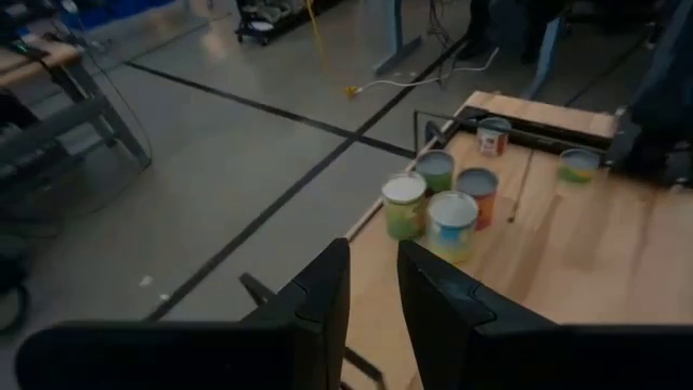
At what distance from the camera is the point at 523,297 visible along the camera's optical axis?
1.747 ft

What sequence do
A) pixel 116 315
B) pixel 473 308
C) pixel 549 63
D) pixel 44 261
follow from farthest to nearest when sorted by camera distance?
pixel 549 63, pixel 44 261, pixel 116 315, pixel 473 308

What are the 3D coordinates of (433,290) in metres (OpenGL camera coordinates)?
(0.018, -0.020, -0.076)

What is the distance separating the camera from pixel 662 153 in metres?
0.63

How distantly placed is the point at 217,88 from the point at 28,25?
4.404 ft

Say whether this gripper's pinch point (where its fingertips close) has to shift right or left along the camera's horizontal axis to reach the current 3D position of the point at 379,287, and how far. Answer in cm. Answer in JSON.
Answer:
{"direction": "right", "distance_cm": 3.7}

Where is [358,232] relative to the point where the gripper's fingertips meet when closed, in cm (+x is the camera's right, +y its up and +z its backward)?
(0.8, -4.1, -50.8)

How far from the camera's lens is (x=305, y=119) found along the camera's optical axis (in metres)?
2.67

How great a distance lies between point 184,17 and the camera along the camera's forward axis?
504.4cm

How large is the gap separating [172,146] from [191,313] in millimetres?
1559

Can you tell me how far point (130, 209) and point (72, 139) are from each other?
1.01 meters

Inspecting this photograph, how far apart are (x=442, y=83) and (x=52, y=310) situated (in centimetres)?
282.9

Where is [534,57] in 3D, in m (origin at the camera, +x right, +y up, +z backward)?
(1.465, 1.106, -2.743)

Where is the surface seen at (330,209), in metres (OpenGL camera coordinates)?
(-0.099, -0.063, -1.935)

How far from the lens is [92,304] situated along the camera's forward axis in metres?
1.72

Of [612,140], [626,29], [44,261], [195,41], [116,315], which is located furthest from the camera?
[195,41]

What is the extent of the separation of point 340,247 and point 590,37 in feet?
11.94

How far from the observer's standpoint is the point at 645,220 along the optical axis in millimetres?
600

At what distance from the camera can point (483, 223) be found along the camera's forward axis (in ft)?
1.84

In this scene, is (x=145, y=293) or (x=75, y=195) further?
(x=75, y=195)

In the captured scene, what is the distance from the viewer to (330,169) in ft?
7.18

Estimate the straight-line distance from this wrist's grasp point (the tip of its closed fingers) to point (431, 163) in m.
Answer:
0.51

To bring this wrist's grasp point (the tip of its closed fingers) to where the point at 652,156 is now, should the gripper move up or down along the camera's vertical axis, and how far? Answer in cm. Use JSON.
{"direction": "up", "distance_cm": 9.6}

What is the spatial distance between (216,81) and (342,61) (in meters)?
1.25

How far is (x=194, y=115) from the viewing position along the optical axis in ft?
9.83

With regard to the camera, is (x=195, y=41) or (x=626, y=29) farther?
(x=195, y=41)

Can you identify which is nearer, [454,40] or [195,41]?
[454,40]
